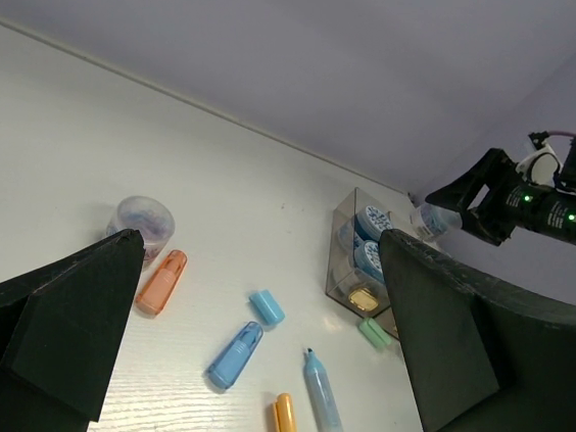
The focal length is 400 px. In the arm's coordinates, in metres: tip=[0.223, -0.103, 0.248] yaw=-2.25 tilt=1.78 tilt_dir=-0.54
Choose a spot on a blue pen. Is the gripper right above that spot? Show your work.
Blue pen: at (326, 412)
Where the gripper would land: below the picture
Offset right in the picture ≈ 0.227 m
Offset up in the picture ≈ 0.085 m
Picture right, in the arm's axes = (cos(yaw), sin(yaw)) = (cos(-2.25), sin(-2.25)) = (-0.628, -0.778)
Picture up, in the arm's axes = (-sin(yaw), cos(yaw)) = (0.778, -0.628)
Move = offset right * picture right + offset up * picture up = 0.227 * (-0.628, -0.778) + 0.085 * (0.778, -0.628) = (-0.076, -0.230) m
Target = tip + move = (0.223, -0.103) + (-0.076, -0.230) = (0.147, -0.333) m
Distance to move = sqrt((-0.076)^2 + (-0.230)^2) = 0.242 m
Lined up (within 0.02 m)? 0.242 >= 0.02, so no
